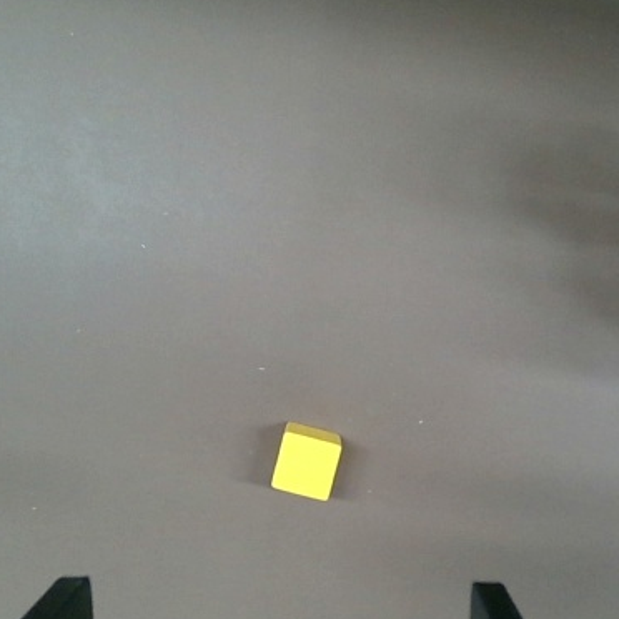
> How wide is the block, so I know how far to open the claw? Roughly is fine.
2 inches
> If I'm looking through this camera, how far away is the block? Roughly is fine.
22 inches
